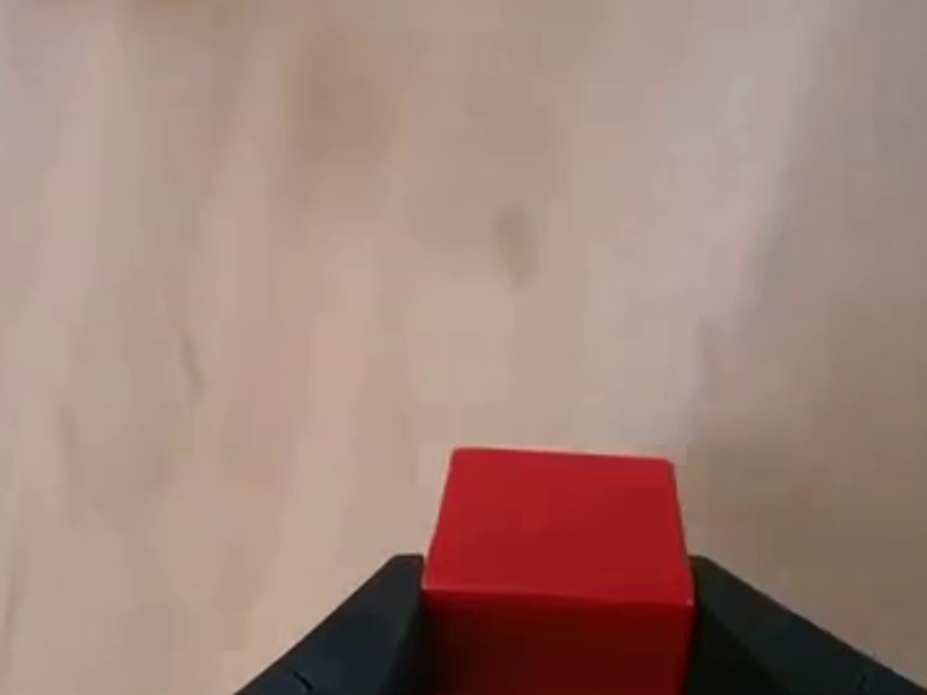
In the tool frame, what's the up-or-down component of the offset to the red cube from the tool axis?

1.0 centimeters up

